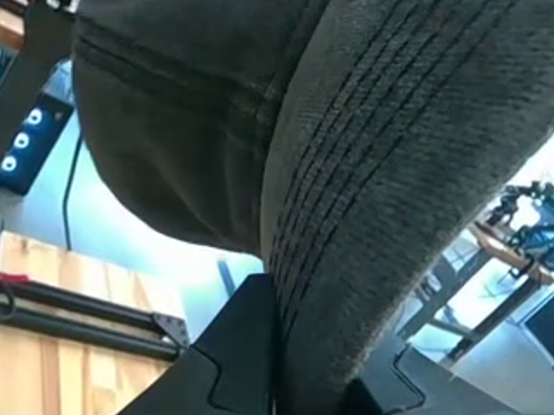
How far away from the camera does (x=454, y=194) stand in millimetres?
73

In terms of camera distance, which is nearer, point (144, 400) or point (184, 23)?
point (144, 400)

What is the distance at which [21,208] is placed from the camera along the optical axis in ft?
7.000

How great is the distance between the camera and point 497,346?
404.5cm

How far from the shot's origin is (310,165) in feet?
0.280

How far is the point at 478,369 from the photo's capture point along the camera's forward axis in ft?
11.537

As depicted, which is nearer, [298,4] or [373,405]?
[373,405]

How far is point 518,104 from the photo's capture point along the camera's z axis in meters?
0.071

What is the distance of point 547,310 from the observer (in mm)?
4153

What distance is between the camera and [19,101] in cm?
58.8

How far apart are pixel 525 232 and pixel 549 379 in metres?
1.133

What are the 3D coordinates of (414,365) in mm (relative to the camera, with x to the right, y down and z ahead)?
(17, 19, 70)

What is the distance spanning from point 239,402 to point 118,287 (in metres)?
0.860

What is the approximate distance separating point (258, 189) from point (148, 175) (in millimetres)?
33

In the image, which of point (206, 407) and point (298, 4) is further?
point (298, 4)

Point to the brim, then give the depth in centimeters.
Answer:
(355, 249), 8.0 centimeters

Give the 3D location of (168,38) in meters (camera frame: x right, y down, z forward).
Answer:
(-0.021, -0.033, 0.110)

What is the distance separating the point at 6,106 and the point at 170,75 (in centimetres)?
55.0
